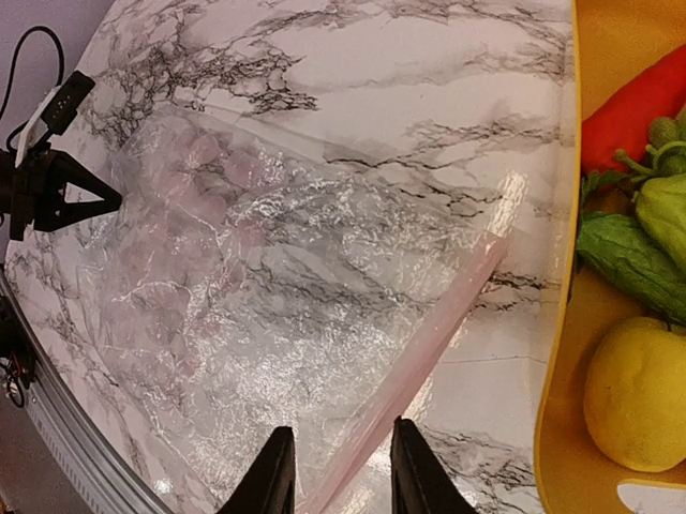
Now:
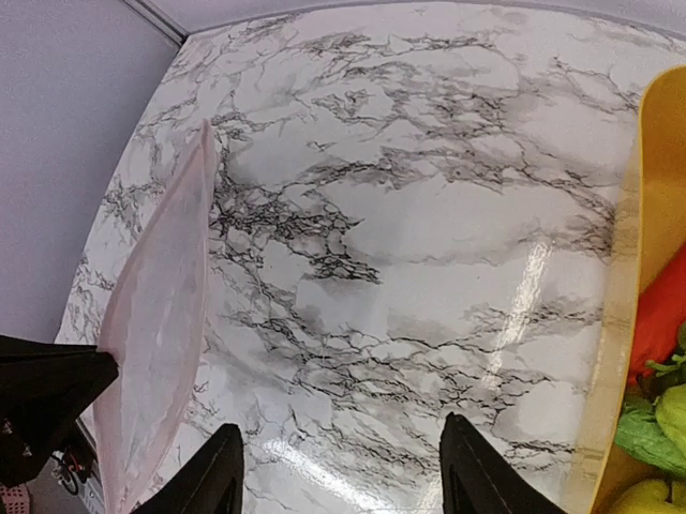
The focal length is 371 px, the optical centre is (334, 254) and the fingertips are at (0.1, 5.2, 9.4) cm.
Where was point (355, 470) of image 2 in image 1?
[284, 317]
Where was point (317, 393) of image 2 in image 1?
[247, 230]
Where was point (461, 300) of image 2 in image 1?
[403, 118]
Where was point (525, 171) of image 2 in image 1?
[473, 7]
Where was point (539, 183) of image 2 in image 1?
[487, 16]
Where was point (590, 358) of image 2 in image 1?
[551, 177]
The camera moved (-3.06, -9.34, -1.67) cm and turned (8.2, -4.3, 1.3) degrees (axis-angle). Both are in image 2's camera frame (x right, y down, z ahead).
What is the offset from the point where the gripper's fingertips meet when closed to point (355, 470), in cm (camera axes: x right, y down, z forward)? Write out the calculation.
Same point in image 1: (284, 317)
Lens distortion: too large to triangulate
Depth by eye ≈ 26.0 cm
Right of the camera ≈ 1.7 cm
Down from the camera ≈ 17.2 cm
Offset = (right, down, depth) - fingertips = (1.7, 17.2, 26.0) - (0.1, 5.2, 9.4) = (1.6, 12.0, 16.6) cm
Between the fingers? no
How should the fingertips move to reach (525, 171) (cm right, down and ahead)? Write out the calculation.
Same point in image 1: (473, 7)
Lens distortion: too large to triangulate
Depth by eye ≈ 26.0 cm
Right of the camera ≈ 15.1 cm
Down from the camera ≈ -6.5 cm
Offset = (right, down, depth) - fingertips = (15.1, -6.5, 26.0) - (0.1, 5.2, 9.4) = (15.0, -11.7, 16.6) cm
Between the fingers? no
